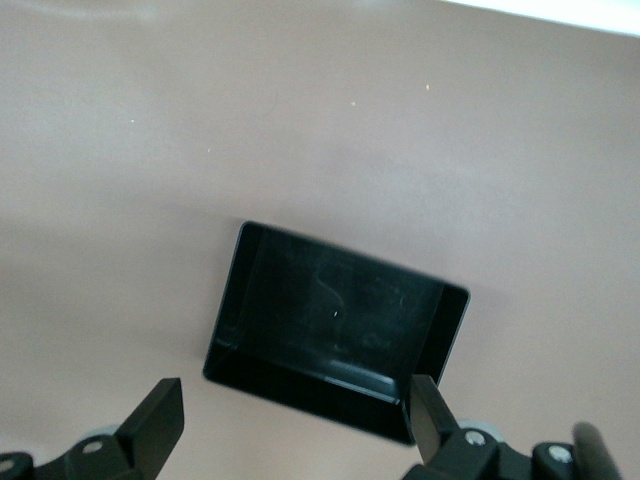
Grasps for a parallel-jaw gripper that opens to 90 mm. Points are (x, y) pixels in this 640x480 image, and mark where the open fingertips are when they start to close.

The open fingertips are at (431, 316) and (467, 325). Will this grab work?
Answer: Yes

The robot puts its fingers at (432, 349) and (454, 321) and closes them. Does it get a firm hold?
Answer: No

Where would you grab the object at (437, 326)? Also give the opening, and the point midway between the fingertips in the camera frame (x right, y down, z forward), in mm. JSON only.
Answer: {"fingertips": [[432, 321], [461, 332]], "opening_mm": 48, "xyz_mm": [190, 130, 590]}

